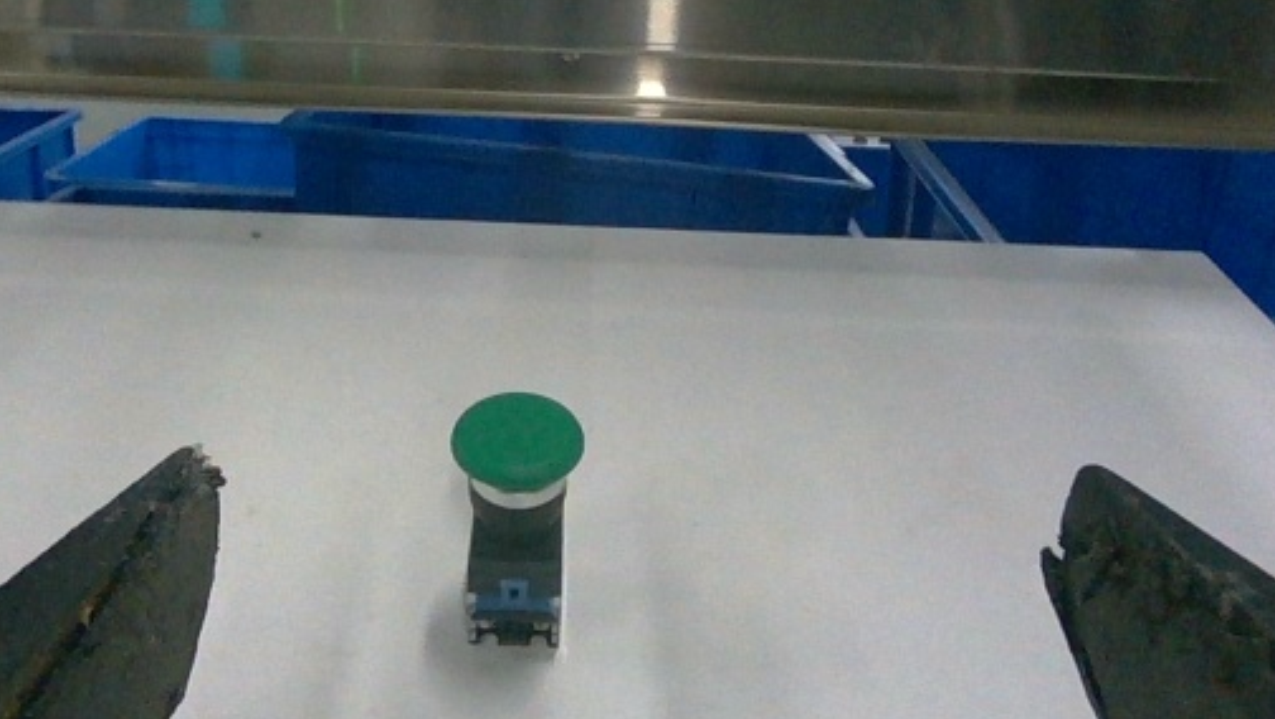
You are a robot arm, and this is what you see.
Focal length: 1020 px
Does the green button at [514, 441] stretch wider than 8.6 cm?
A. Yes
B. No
B. No
